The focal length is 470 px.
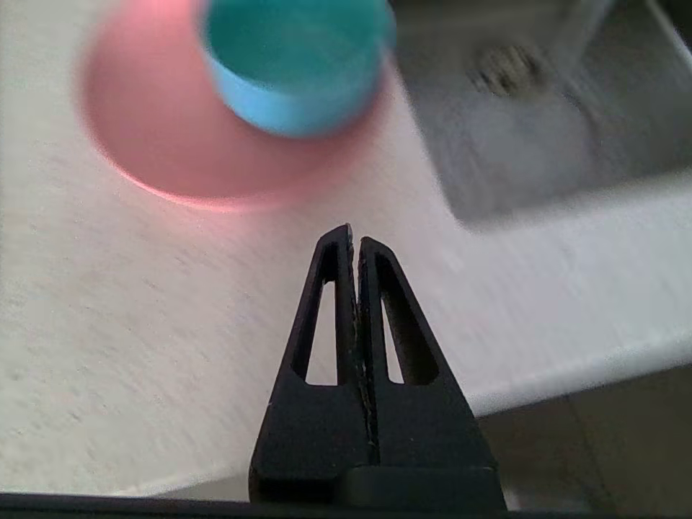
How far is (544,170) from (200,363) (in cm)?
25.6

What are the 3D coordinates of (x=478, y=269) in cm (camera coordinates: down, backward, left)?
(0.6, -29.6, -8.2)

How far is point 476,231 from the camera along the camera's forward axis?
0.306 m

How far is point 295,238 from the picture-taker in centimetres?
29.4

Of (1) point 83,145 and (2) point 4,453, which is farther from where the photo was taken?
(1) point 83,145

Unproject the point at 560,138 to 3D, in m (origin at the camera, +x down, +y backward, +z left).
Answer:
(-0.084, -0.337, -0.149)

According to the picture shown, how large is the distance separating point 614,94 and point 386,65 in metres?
0.174

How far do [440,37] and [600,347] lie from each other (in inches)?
9.71

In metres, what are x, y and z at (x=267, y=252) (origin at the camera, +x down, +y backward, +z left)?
(-0.004, -0.289, 0.048)

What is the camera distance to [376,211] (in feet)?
1.001

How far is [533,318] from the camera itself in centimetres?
28.8

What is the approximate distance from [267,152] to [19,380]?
201mm

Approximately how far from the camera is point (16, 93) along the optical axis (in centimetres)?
31.9

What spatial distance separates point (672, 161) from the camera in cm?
33.8

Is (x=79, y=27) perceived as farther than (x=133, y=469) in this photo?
Yes

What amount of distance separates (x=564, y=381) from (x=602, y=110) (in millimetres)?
200

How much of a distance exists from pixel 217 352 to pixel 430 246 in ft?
0.477

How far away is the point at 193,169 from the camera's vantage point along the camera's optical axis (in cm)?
28.8

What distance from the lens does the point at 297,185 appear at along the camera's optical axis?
0.286 m

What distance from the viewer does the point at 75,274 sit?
0.274 metres

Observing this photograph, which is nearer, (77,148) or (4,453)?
(4,453)
